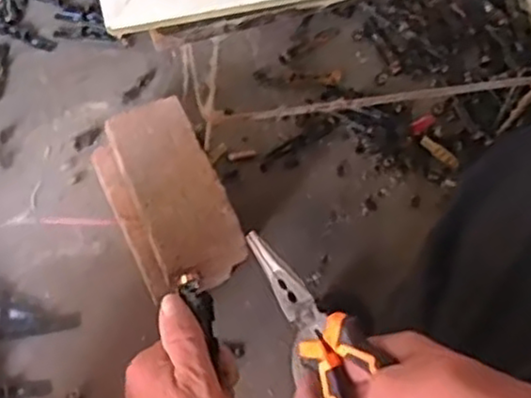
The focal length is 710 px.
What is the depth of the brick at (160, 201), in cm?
89.7
